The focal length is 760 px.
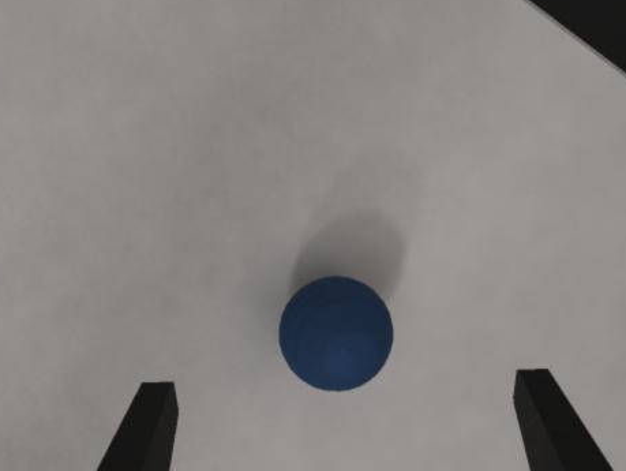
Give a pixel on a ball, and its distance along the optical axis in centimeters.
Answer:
[336,333], 24.9 centimeters

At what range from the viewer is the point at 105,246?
261 mm

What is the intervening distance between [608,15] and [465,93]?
0.848m

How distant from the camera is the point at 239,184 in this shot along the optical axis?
0.874 ft

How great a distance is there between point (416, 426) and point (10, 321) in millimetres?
162

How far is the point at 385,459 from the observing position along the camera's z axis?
314mm

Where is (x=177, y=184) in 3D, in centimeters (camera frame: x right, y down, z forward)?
(-4.6, -1.7, 26.1)

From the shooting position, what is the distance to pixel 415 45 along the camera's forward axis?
0.877 ft

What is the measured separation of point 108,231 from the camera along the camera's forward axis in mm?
260

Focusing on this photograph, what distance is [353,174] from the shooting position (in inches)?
10.85

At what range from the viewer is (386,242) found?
0.286 metres

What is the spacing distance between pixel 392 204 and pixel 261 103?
62 millimetres

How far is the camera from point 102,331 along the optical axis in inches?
10.62

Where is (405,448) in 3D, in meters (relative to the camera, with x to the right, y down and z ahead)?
(0.039, 0.089, 0.315)

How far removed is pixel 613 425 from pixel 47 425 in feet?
0.793
